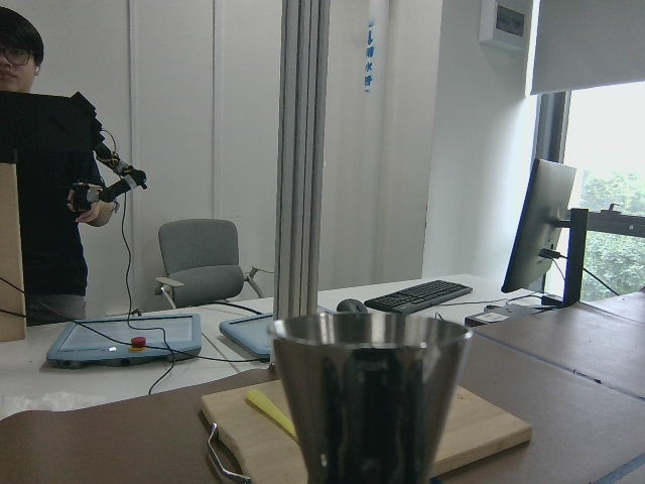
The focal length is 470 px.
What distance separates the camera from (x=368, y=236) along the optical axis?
2.86 meters

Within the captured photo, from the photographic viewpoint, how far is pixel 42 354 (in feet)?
3.23

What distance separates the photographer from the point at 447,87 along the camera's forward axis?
2.52 meters

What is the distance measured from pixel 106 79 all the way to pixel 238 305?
4.964 ft

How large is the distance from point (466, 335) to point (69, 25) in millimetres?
2447

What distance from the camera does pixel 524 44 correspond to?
2.76 meters

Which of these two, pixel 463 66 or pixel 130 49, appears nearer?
pixel 130 49

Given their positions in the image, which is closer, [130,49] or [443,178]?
[130,49]

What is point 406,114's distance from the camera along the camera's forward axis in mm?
2637

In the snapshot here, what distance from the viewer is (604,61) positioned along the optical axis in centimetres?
248.4

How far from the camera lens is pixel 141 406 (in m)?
0.59

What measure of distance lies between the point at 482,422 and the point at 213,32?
2.44 metres

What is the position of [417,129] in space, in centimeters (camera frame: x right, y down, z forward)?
(52.2, -63.5, 258.6)

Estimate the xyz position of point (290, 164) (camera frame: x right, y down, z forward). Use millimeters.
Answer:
(-45, -112, 657)

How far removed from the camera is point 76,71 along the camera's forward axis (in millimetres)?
2152

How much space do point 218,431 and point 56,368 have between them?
1.864 ft

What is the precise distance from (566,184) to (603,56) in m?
1.70

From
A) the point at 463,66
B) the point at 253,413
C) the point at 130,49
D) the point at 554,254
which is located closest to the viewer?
the point at 253,413

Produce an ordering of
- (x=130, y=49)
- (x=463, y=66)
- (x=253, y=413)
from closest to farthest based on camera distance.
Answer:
(x=253, y=413), (x=130, y=49), (x=463, y=66)

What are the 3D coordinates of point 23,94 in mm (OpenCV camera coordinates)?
(-635, -319, 989)

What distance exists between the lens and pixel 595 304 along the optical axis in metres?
1.17

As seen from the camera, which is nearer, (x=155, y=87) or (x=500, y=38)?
(x=155, y=87)

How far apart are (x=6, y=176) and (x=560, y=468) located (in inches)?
44.53
